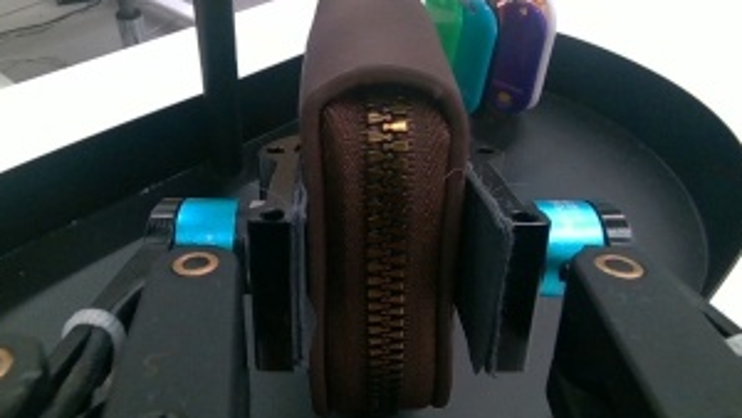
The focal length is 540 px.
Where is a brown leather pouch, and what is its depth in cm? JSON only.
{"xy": [384, 137], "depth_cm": 8.5}
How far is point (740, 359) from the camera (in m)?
0.056
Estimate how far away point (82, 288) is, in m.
0.164
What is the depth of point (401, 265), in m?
0.090
